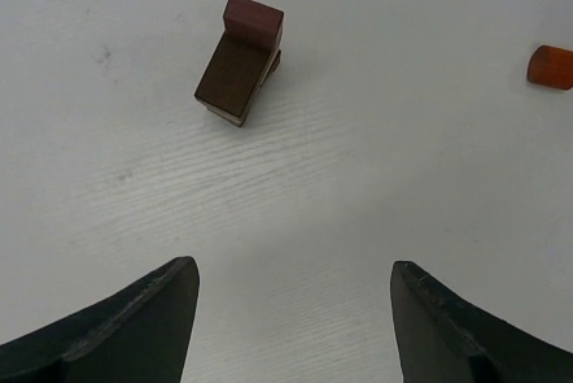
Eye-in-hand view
From the camera's view, which side of the round block at (x=555, y=68) faces away from the reddish top block at (x=253, y=22), right or left, so a sideways reach there won't hit the reddish top block at (x=253, y=22)?
Right
Quick one: tapping the round block at (x=555, y=68) to move it farther from the reddish top block at (x=253, y=22). right or left side, as seen in the image?
Left
